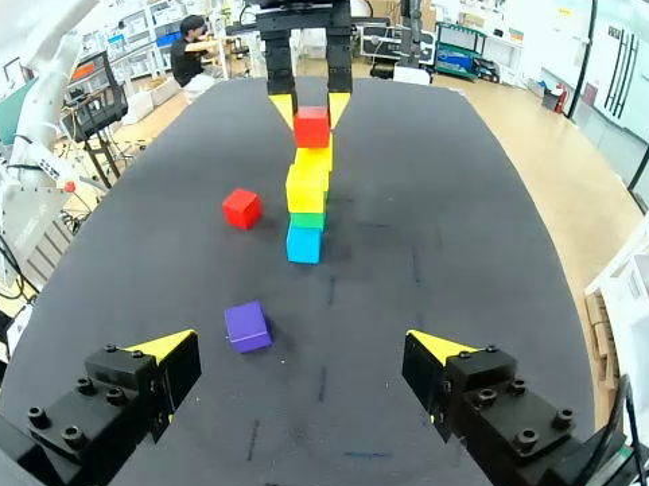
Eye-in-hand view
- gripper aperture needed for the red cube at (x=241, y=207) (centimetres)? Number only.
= 4.1
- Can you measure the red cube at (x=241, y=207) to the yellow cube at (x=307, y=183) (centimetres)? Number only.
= 10.3
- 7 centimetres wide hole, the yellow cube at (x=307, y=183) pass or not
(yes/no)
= yes
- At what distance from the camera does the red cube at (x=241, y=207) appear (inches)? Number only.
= 11.7
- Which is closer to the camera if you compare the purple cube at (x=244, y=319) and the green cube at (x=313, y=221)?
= purple cube
